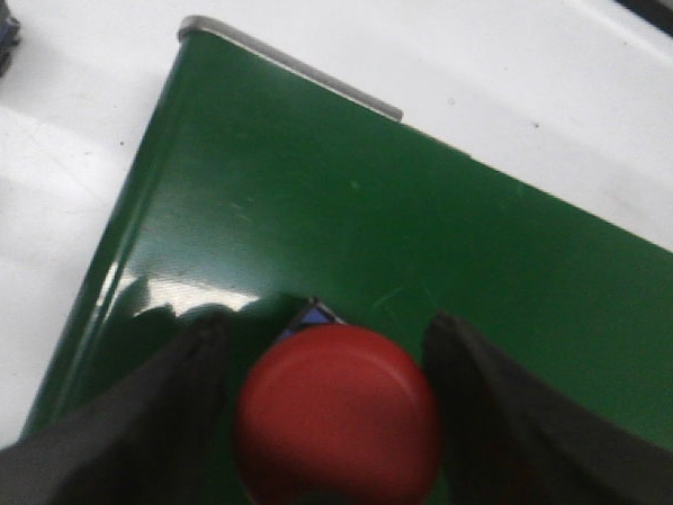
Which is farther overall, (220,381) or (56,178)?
(56,178)

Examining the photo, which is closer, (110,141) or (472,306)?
(472,306)

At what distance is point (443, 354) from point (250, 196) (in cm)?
9.0

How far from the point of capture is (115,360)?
16.0cm

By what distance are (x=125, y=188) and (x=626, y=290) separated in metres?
0.198

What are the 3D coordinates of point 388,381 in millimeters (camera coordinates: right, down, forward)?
(10, 25, 108)

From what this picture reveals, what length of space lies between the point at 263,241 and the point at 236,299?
0.81 inches

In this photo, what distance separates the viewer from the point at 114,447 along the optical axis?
0.073 metres

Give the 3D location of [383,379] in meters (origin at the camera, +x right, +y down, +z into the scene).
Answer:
(0.009, 0.025, 0.108)

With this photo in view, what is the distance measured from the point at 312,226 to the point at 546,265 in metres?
0.097

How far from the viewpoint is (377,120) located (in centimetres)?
19.6

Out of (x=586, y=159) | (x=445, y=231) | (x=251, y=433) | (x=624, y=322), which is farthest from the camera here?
(x=586, y=159)

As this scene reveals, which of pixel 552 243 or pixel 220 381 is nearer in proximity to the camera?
pixel 220 381

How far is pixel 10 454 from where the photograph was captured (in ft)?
0.228

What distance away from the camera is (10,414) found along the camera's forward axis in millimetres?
210

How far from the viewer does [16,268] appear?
21.4cm

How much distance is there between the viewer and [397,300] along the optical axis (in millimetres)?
194

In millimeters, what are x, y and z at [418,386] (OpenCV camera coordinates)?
(16, 26, 110)

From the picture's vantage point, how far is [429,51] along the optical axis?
0.955ft

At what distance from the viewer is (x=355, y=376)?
0.355 ft

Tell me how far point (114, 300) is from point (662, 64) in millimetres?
363

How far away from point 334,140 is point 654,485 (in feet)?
0.479

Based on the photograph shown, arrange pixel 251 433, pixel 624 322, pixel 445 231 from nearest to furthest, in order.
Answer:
pixel 251 433
pixel 445 231
pixel 624 322
